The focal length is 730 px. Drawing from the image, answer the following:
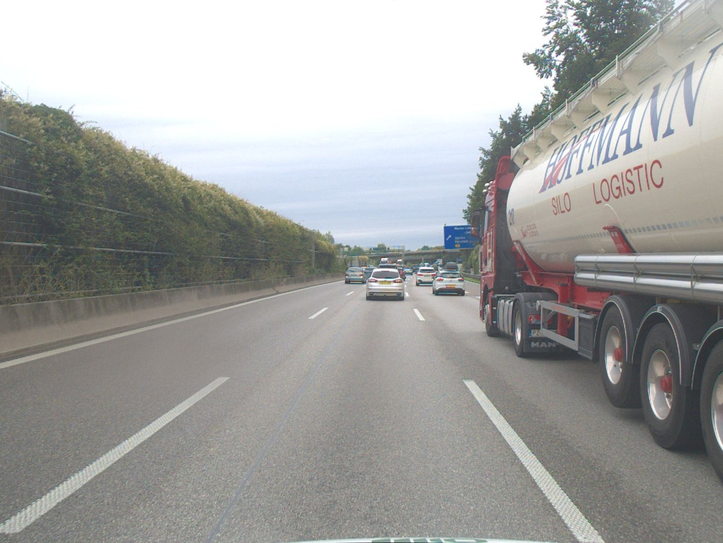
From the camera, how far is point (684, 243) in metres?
6.68

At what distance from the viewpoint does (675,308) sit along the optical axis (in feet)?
21.0

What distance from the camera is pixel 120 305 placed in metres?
18.3

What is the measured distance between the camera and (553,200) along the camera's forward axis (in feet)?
34.4

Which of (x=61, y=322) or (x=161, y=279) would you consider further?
(x=161, y=279)

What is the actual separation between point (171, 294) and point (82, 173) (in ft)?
19.7

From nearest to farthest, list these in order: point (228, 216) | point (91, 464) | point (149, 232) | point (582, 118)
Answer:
point (91, 464)
point (582, 118)
point (149, 232)
point (228, 216)

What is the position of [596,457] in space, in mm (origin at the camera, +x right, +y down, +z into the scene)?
(1943, 1466, 5969)

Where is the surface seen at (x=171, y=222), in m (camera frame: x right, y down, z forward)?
(-6.07, -1.48, 23.62)

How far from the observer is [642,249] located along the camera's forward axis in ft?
25.4

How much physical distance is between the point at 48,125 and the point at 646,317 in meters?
13.6

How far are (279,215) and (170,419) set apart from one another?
42.6 m

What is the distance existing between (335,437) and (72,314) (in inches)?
417

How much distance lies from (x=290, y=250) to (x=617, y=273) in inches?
1705

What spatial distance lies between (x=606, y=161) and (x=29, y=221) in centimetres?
1229

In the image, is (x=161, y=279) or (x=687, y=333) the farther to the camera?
(x=161, y=279)

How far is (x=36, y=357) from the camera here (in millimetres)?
12296

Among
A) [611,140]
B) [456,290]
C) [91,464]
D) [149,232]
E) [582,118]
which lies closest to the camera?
[91,464]

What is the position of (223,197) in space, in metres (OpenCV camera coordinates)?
(-5.83, -2.97, 31.21)

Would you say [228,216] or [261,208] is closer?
[228,216]

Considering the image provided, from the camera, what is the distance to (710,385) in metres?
5.72

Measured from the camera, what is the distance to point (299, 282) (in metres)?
52.3

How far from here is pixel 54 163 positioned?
52.7 feet
